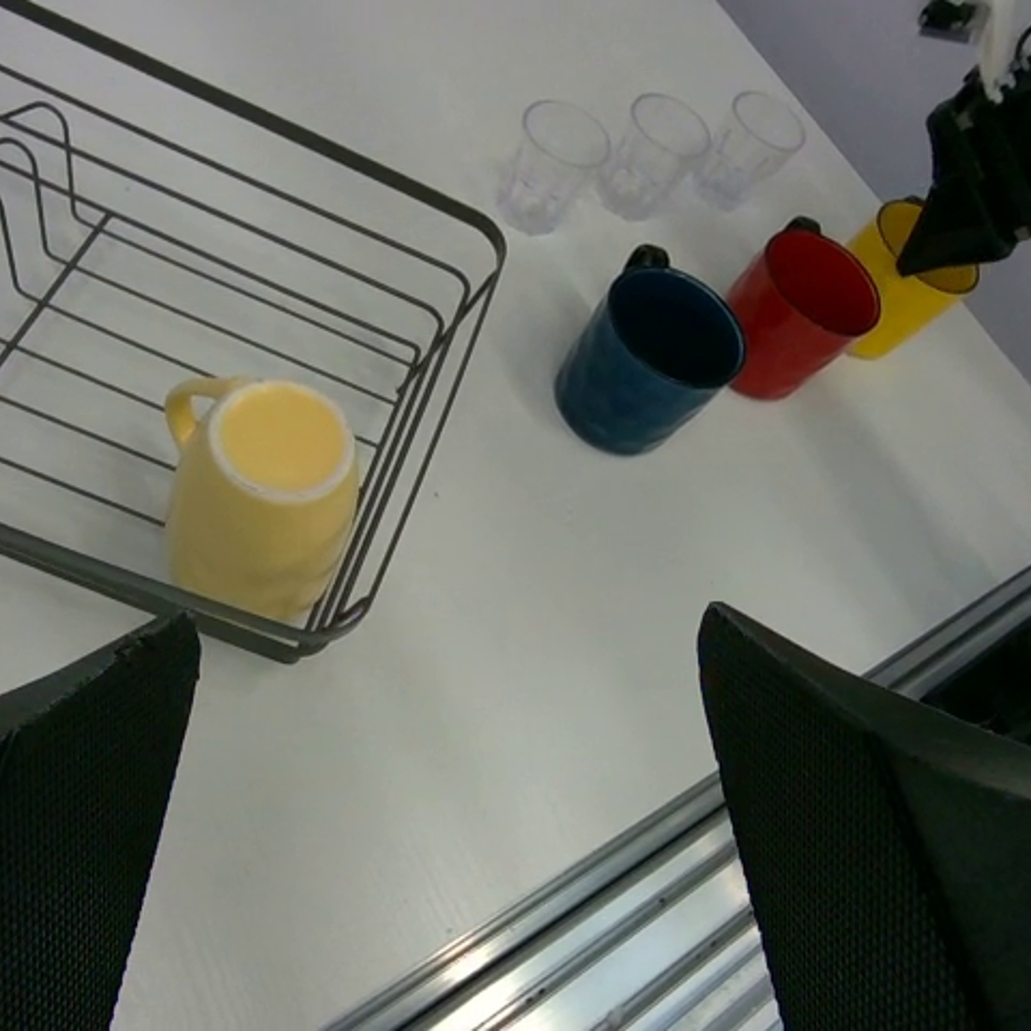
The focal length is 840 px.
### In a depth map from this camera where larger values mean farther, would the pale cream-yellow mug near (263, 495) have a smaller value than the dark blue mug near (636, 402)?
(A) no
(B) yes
(B) yes

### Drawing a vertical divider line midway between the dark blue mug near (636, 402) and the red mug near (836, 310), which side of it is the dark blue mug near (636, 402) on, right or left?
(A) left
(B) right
(A) left

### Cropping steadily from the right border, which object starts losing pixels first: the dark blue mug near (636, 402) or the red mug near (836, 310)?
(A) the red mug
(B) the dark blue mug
(A) the red mug

